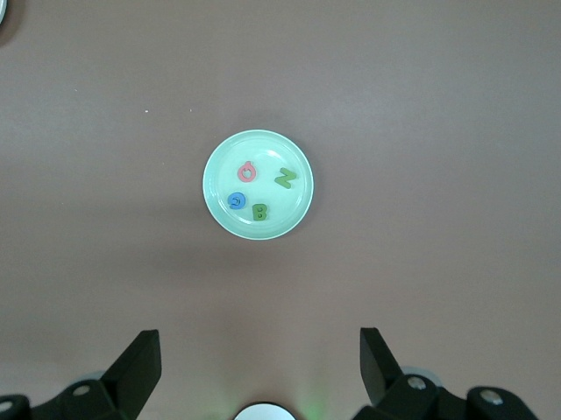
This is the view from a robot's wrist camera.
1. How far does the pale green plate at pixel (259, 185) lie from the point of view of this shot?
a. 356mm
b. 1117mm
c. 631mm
c. 631mm
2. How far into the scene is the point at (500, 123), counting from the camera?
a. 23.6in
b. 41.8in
a. 23.6in
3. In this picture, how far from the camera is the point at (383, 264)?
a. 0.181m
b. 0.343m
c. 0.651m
c. 0.651m
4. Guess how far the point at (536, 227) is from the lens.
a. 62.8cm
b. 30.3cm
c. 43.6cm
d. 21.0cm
a. 62.8cm
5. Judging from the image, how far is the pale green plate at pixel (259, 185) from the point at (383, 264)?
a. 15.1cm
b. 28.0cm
b. 28.0cm
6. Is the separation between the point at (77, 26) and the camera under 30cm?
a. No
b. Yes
a. No
